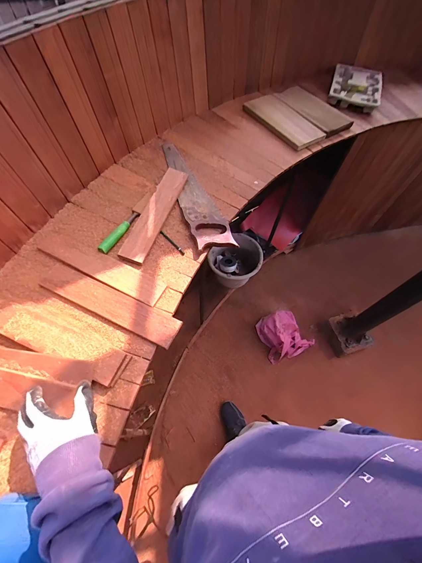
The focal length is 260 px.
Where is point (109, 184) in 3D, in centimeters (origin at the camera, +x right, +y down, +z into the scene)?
(-29.9, -28.5, 77.4)

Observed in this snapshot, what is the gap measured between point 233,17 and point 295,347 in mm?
1316

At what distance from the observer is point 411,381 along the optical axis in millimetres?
1301

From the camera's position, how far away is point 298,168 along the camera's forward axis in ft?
4.235

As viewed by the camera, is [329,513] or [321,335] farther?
[321,335]

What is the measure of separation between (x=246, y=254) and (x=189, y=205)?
2.587 feet

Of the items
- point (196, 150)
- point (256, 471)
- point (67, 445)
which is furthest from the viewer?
point (196, 150)

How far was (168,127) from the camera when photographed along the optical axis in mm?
921

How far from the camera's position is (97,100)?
27.71 inches

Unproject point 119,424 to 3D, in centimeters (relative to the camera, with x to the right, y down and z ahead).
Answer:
(-16.5, 25.6, 47.4)

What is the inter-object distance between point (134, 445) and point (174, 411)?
0.212 meters

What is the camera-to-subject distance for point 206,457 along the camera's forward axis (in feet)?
3.860

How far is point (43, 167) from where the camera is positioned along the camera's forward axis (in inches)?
25.68

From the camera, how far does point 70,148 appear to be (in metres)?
0.696

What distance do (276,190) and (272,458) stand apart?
1.312 m

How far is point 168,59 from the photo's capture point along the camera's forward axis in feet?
2.657

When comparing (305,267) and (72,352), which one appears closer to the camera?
(72,352)

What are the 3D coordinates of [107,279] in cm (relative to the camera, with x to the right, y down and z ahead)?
(-24.0, -0.6, 60.8)

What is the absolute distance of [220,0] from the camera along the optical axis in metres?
0.816

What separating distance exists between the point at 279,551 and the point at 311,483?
0.072m

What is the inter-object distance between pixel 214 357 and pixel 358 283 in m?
0.962

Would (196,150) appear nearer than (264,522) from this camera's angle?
No

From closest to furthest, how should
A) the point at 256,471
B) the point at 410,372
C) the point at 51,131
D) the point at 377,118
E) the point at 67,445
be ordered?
the point at 256,471 → the point at 67,445 → the point at 51,131 → the point at 377,118 → the point at 410,372
